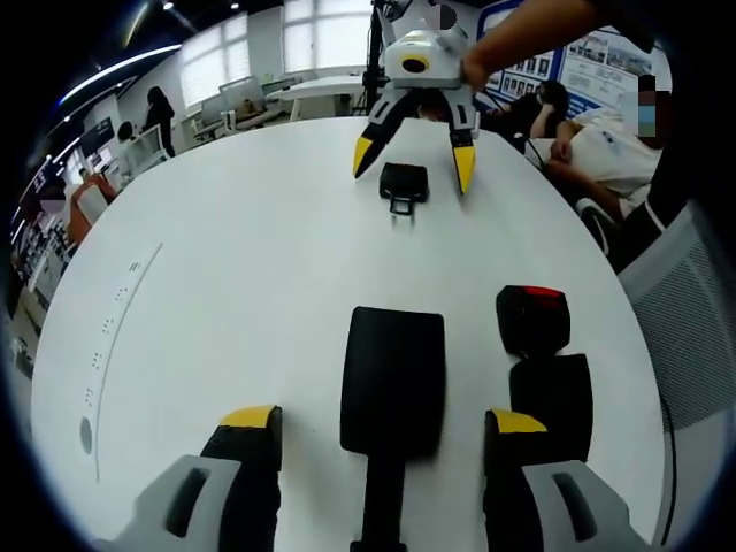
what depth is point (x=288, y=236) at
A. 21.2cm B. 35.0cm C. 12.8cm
A
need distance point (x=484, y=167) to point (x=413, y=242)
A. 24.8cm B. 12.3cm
A
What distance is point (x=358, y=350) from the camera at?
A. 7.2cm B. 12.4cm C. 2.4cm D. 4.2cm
B
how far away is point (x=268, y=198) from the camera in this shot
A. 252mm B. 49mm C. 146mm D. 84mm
A
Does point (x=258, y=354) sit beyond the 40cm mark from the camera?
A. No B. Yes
A
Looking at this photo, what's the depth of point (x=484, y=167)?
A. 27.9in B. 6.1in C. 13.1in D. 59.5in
C
